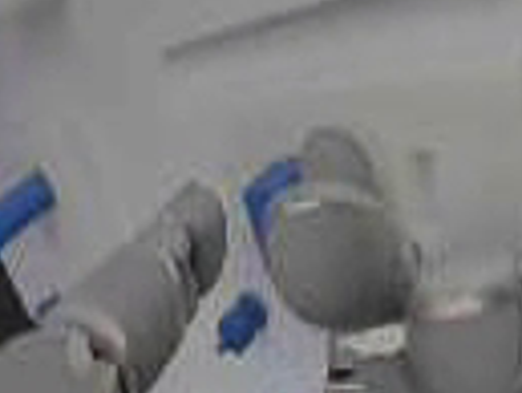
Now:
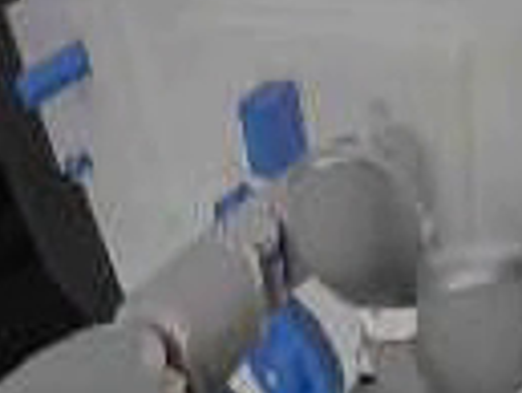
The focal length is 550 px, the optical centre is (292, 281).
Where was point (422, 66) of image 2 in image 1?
[471, 94]
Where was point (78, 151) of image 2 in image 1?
[47, 293]
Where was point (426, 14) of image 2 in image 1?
[462, 35]
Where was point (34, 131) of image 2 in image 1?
out of view
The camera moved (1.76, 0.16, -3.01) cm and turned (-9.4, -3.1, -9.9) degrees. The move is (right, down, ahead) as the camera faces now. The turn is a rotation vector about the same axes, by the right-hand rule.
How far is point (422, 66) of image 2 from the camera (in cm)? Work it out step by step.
In image 1: (471, 94)
Lens distortion: too large to triangulate
Estimated depth ≈ 13.4 cm
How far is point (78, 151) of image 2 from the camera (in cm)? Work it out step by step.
In image 1: (47, 293)
Lens distortion: too large to triangulate
Estimated depth ≈ 33.6 cm
